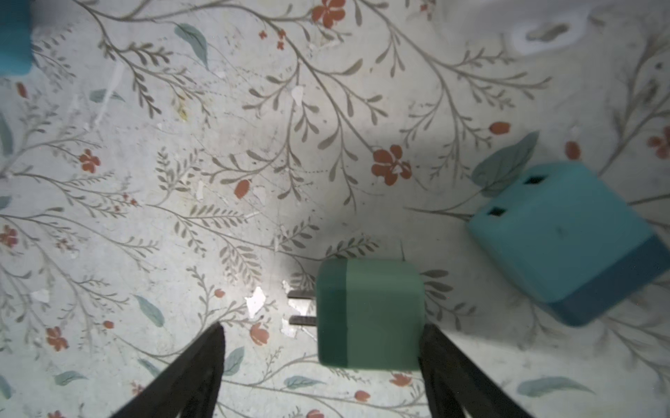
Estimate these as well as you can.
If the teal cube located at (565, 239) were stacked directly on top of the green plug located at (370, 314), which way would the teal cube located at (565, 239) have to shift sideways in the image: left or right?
left

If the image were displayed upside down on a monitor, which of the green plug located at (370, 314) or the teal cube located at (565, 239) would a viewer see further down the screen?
the teal cube

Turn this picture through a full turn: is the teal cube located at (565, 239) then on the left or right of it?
right

